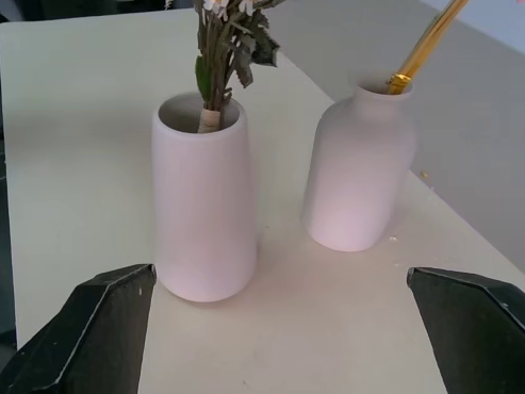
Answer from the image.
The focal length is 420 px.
the rounded bottle vase width estimate = 2.8 in.
the rounded bottle vase depth from viewpoint = 11.3 in.
the rounded bottle vase overall length = 5.3 in.
